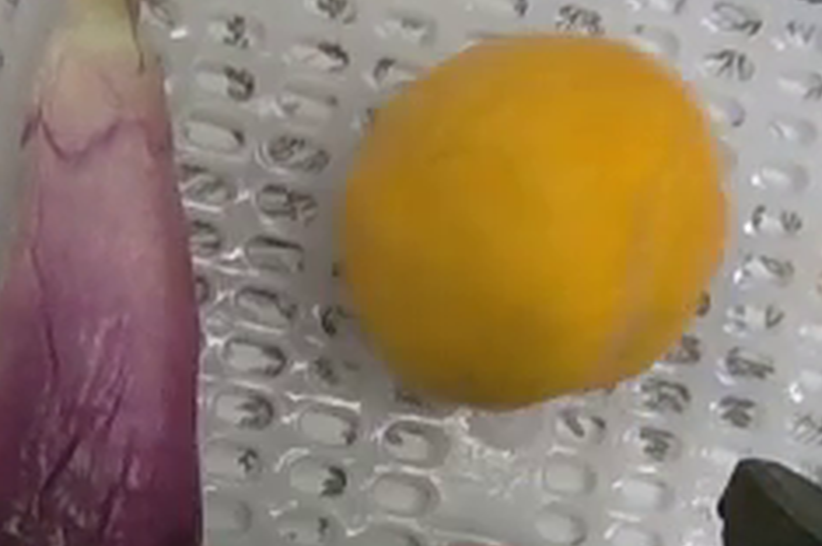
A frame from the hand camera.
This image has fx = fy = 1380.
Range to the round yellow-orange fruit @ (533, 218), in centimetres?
20

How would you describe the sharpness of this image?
The image is rather soft and slightly blurred, with little fine detail.

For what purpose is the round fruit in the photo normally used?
Eating or flavouring food

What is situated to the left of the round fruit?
A purple, tapered object with a pale upper end is situated to the left of the round fruit.

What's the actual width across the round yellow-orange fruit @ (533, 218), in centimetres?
6

